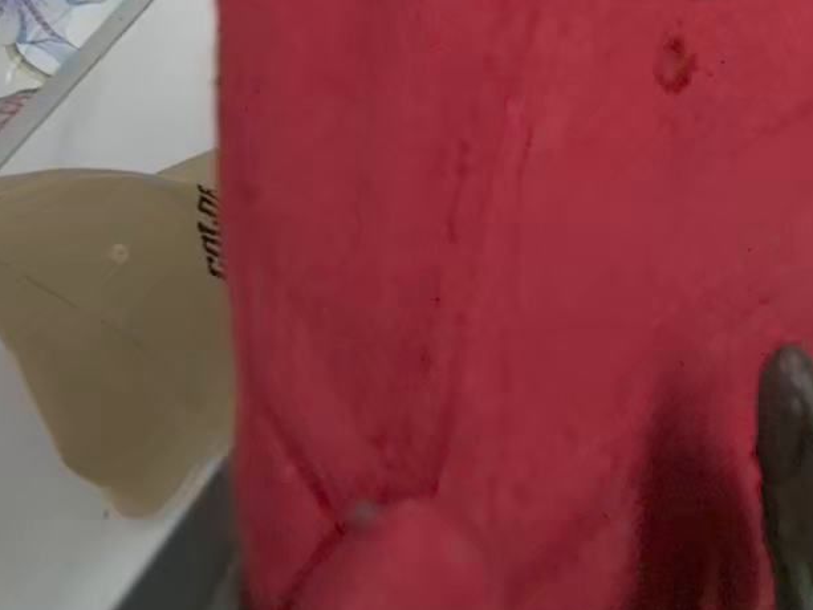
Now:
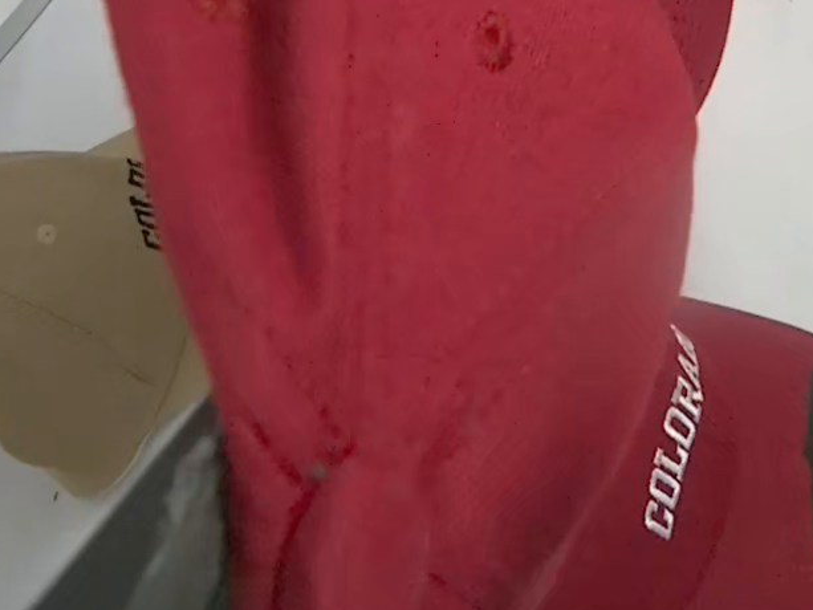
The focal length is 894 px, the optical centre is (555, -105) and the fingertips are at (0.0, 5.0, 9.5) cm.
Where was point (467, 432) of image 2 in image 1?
[573, 502]
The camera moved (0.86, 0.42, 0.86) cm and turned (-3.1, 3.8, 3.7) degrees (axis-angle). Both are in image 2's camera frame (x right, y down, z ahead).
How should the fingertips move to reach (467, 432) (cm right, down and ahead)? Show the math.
Same point in image 1: (573, 502)
Lens distortion: small
With the camera's turn undone = (573, 502) rotated by (3.1, -3.8, -3.7) degrees = (550, 433)
Disparity in x = 550 − 467 = 83 px
Pixels from centre = 550 − 555 = -5 px
Depth = (focal length × move right − pixels from centre × move ahead) ÷ disparity = (894 × 0.86 − (-5) × 0.86) ÷ 83 = (768.84 − (-4.3)) ÷ 83 = 773.14 ÷ 83 = 9.3 cm
Right of the camera ≈ -0.9 cm
Down from the camera ≈ 5.2 cm
From the fingertips = (right, down, depth) − fingertips = (-0.9, 5.2, 9.3) − (0.0, 5.0, 9.5) = (-0.9, 0.2, -0.2) cm
Between the fingers? yes
